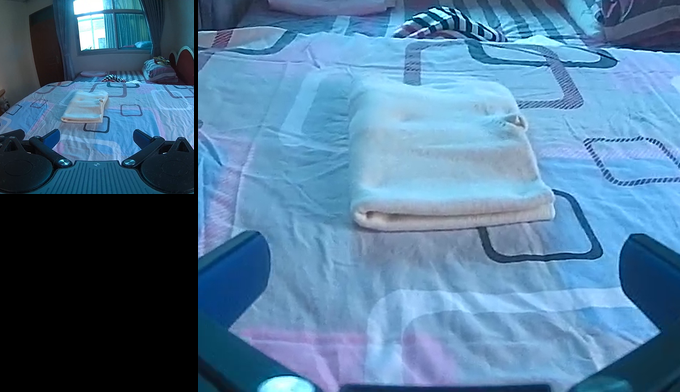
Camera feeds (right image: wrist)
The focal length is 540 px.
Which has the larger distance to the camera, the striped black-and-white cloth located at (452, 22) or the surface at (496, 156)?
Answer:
the striped black-and-white cloth located at (452, 22)
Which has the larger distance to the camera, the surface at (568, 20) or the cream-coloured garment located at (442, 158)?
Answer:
the surface at (568, 20)
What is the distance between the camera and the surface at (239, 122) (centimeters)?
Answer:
63.1 cm
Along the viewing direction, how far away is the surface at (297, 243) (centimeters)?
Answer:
45.3 cm
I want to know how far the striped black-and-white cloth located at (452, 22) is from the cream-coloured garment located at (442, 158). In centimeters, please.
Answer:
92.2 cm
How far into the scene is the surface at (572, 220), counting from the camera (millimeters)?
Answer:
508 mm
